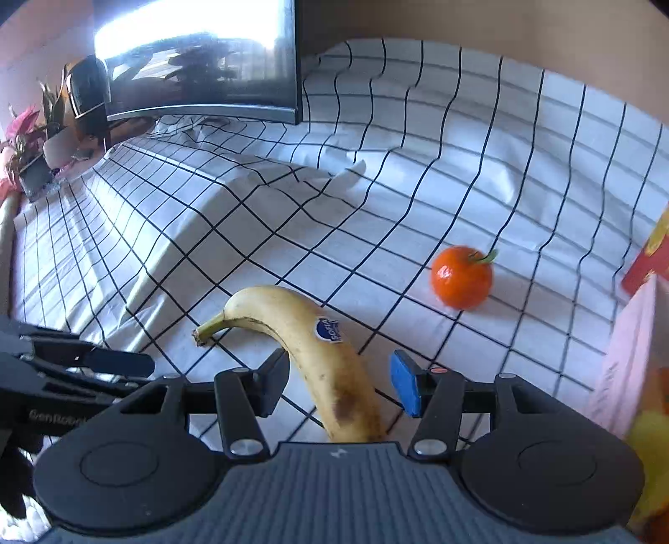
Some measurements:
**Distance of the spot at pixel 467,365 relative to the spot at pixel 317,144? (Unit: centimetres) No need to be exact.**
31 centimetres

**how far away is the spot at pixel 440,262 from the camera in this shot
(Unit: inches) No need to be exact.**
9 inches

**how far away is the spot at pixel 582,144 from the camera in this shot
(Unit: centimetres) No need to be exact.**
23 centimetres

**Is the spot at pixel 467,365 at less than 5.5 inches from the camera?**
no

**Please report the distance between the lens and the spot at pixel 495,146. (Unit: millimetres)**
257 millimetres

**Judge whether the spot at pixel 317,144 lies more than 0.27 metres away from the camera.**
yes

